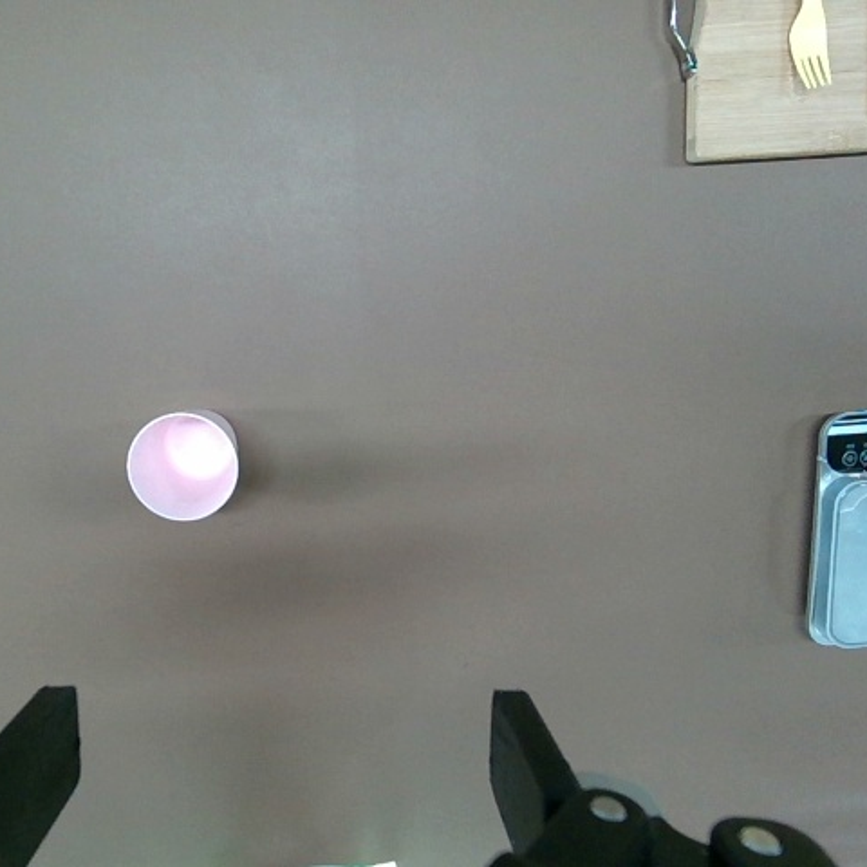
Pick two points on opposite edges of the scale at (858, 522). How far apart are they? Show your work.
True size ≈ 19.6 cm
Opposite edges: (856, 412), (856, 647)
Size in the image = 647 − 412 = 235 px
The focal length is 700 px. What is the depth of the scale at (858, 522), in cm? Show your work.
Distance from the camera = focal length × true size / size in the image = 700 × 19.6 / 235 = 58.4 cm
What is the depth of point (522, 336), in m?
0.55
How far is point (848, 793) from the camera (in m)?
0.64
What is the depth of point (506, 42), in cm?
50.8
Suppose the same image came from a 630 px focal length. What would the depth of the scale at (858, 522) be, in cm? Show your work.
Distance from the camera = focal length × true size / size in the image = 630 × 19.6 / 235 = 52.5 cm
